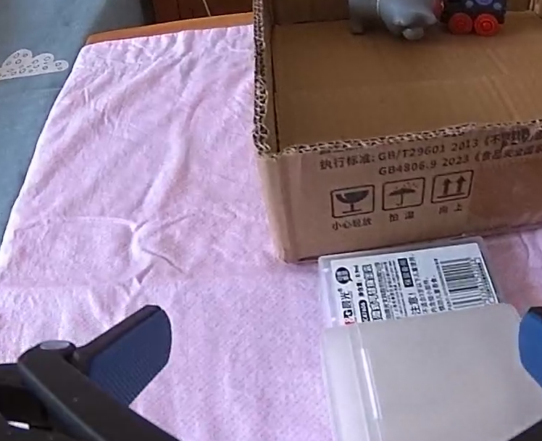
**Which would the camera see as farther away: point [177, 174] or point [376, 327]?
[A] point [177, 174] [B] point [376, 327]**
A

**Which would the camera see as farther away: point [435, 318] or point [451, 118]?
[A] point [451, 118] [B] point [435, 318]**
A

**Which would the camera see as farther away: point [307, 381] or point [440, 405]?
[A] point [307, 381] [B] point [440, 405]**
A

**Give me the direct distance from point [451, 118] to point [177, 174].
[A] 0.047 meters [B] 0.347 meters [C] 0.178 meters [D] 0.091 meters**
C

